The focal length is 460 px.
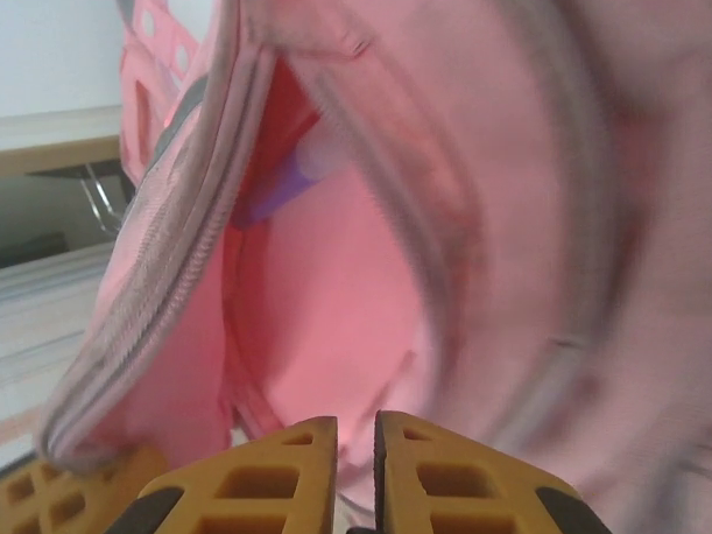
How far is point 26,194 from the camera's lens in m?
2.707

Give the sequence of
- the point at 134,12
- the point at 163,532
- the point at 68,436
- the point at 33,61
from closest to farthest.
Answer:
1. the point at 163,532
2. the point at 68,436
3. the point at 134,12
4. the point at 33,61

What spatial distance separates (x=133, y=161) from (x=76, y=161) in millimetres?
445

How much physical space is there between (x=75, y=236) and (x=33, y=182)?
40.3 centimetres

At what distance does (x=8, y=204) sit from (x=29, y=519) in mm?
3180

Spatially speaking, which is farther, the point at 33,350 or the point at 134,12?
the point at 33,350

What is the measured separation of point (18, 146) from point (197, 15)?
59.6cm

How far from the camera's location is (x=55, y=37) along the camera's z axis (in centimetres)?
52.7

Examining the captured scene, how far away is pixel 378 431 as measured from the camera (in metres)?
0.083

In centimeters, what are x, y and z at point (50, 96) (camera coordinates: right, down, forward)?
(-39.7, -22.2, 59.2)

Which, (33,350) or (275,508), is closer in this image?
(275,508)

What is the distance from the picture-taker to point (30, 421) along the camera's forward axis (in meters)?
0.700

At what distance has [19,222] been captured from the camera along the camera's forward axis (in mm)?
2641

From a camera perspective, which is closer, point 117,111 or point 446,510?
point 446,510

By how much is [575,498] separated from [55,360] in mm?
869

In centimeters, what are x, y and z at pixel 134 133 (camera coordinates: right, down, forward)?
(-16.0, -9.6, 32.9)

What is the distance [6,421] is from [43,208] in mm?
2522

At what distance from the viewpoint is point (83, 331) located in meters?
0.777

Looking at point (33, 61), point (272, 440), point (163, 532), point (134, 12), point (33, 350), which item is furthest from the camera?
point (33, 350)

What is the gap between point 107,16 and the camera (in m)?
0.536

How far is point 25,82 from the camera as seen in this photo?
557mm

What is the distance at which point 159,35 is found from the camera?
0.759ft

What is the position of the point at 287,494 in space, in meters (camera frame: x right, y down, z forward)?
(-0.011, 0.037, 0.073)
